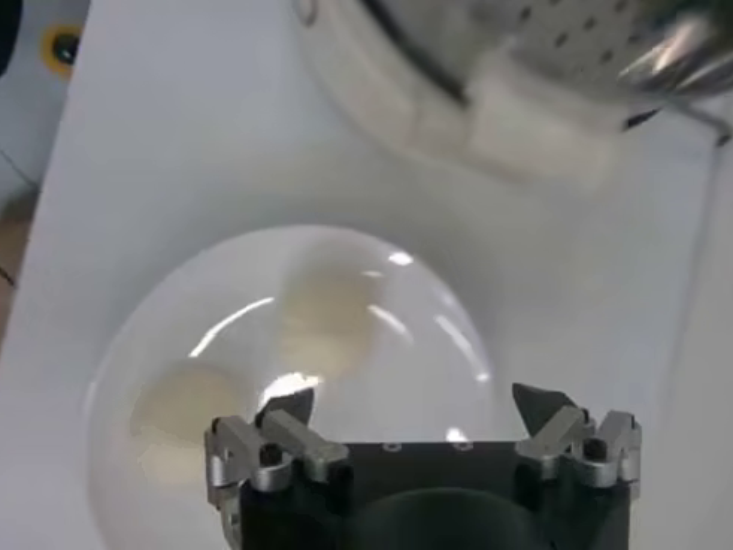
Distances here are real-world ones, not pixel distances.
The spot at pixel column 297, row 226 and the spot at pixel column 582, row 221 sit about 11.0 inches from each other.
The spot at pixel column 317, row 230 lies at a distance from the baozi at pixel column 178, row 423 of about 6.9 inches.
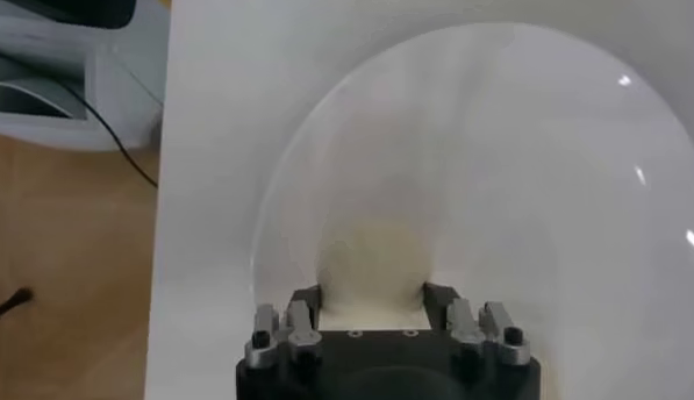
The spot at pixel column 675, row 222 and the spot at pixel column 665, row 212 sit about 0.4 inches from each other.
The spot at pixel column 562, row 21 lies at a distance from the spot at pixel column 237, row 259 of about 10.7 inches.
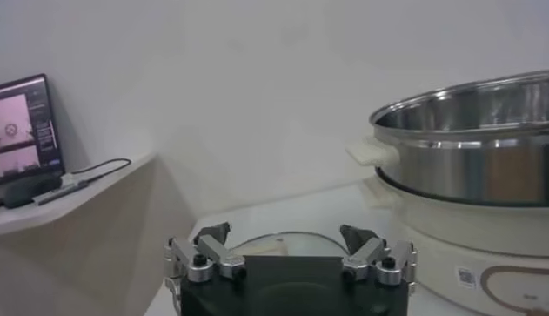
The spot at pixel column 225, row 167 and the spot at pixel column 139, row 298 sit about 20.4 inches from each other.
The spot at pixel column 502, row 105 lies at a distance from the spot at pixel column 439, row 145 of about 10.5 inches.
